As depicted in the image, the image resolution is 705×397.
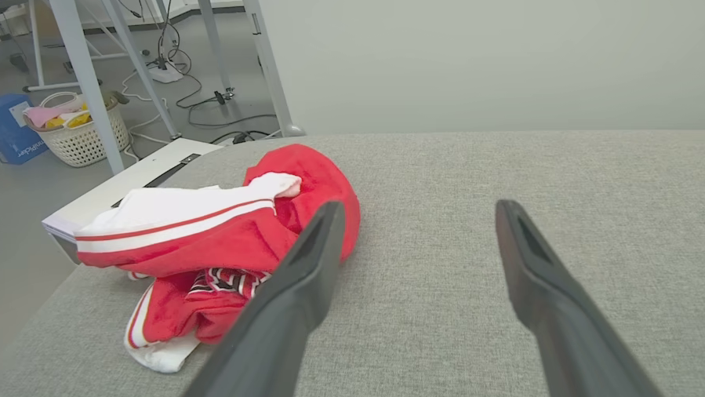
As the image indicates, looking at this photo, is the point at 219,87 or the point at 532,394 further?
the point at 219,87

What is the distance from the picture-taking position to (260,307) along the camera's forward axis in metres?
0.077

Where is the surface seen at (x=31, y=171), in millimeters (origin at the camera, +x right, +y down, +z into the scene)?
(-1025, -88, 1328)

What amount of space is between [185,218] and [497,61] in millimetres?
515

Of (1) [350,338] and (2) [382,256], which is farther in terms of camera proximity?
(2) [382,256]

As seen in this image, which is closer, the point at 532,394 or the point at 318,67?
the point at 532,394

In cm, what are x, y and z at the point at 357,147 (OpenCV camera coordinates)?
(0.7, -5.9, 44.4)

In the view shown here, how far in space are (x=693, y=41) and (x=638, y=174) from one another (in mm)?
352

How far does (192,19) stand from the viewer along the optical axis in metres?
2.883

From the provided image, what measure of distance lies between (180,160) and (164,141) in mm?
537

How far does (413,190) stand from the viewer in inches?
13.89

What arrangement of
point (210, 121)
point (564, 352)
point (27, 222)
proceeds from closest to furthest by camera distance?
point (564, 352)
point (27, 222)
point (210, 121)

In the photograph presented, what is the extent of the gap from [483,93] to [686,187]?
0.377 meters

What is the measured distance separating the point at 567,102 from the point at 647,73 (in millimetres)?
122

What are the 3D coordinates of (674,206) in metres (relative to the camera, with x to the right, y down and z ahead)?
(0.263, 0.007, 0.278)

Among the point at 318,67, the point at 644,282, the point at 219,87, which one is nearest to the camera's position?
the point at 644,282

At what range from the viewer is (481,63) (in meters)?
0.592

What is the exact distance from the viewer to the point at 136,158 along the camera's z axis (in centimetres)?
127.5

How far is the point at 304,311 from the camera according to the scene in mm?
81

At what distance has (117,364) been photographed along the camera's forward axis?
27.0 centimetres

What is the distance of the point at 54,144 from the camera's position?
1249 millimetres

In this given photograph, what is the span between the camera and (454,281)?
0.264m

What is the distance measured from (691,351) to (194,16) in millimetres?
3412
